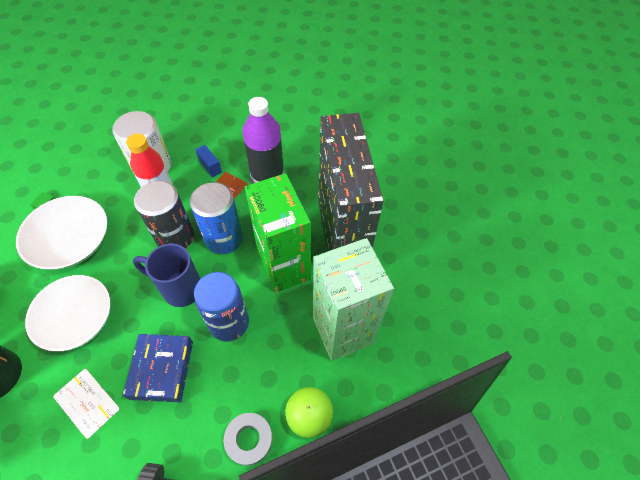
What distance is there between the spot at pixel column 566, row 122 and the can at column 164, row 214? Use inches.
32.9
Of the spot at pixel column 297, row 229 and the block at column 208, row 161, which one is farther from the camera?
block at column 208, row 161
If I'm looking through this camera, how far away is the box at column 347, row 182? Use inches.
23.1
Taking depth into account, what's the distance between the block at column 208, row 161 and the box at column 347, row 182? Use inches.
14.1
